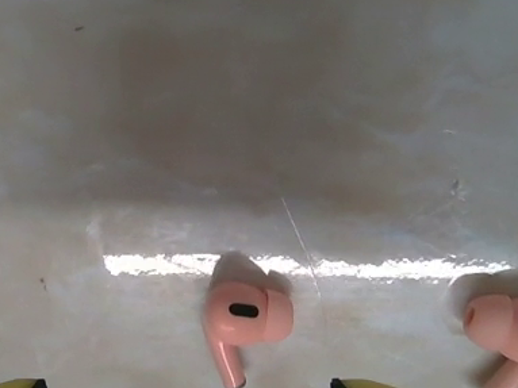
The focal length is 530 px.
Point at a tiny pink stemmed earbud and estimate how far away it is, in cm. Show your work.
Position in the image: (245, 314)
Endpoints: (206, 335), (287, 335)
Size in pixels = 287 − 206 = 81 px
Physical size ≈ 1.9 cm
Depth = focal length × physical size ÷ size in pixels = 530 × 1.9 ÷ 81 = 12.4 cm
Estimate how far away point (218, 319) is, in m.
0.12
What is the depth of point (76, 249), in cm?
13.8
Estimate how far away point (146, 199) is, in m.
0.13
